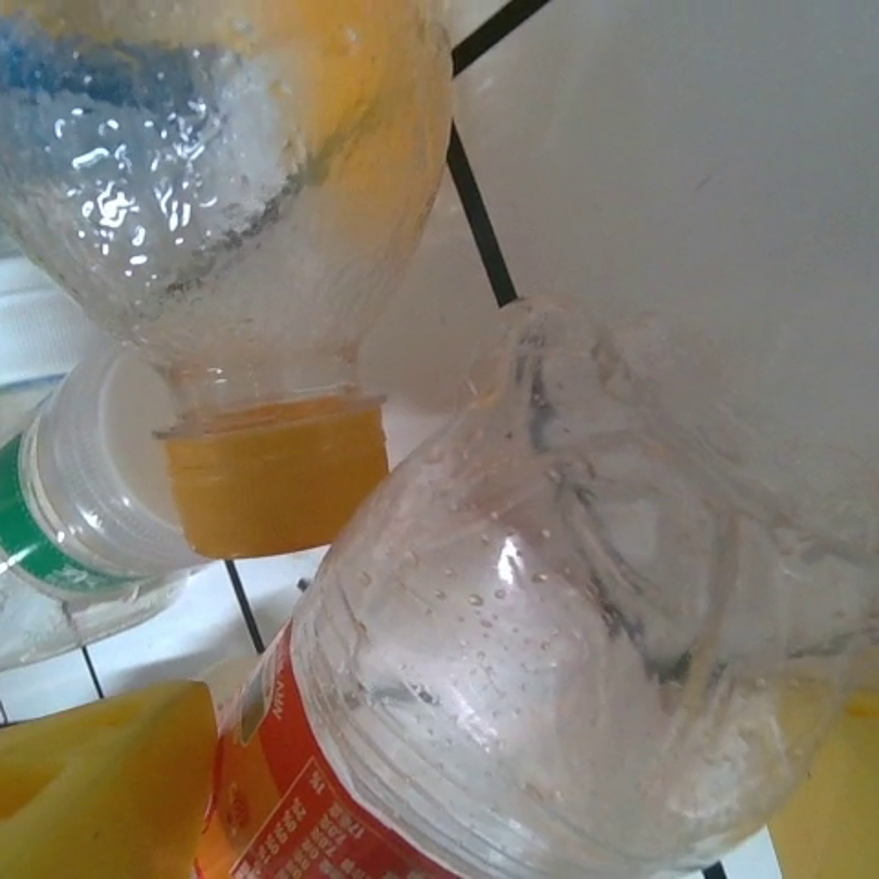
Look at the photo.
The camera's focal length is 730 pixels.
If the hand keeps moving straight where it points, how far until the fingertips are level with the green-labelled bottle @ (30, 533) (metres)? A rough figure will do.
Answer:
0.03 m
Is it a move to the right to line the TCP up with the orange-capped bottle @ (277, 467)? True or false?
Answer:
False
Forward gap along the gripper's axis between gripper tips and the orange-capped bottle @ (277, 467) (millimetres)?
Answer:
8 mm
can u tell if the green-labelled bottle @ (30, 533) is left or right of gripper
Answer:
Left
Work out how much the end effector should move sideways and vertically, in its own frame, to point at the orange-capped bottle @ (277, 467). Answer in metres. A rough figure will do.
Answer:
0.02 m to the left, 0.03 m up
